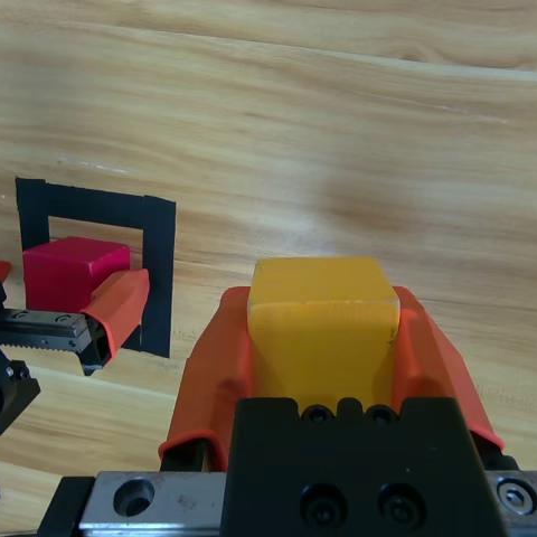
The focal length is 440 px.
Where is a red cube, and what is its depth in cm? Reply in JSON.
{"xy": [65, 269], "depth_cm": 22.9}
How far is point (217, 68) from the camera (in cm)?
22.6
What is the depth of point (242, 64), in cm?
22.4
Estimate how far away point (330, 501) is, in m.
0.068
